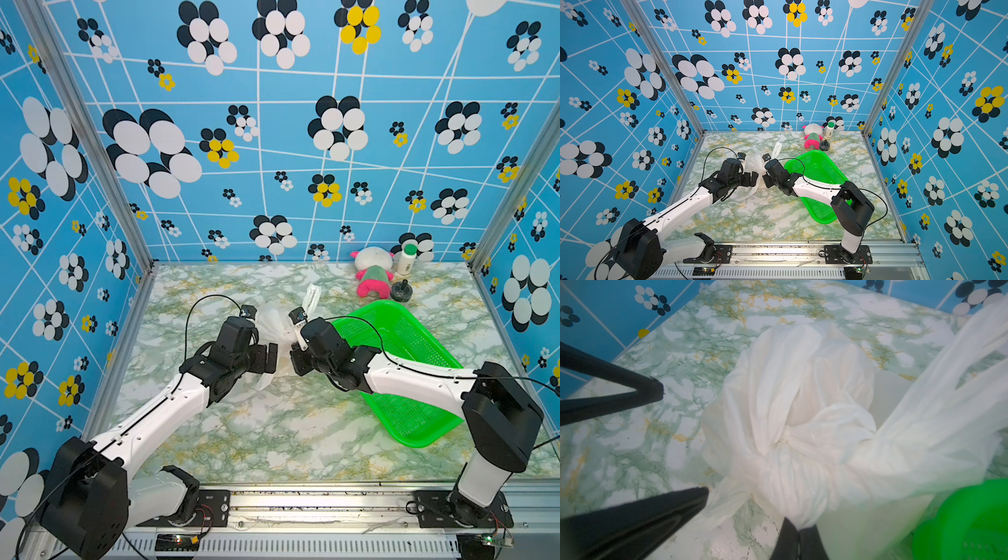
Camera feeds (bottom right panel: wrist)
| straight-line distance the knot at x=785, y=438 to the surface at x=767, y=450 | 12 mm |
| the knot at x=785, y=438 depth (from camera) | 84 mm |
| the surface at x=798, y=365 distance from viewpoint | 99 mm |
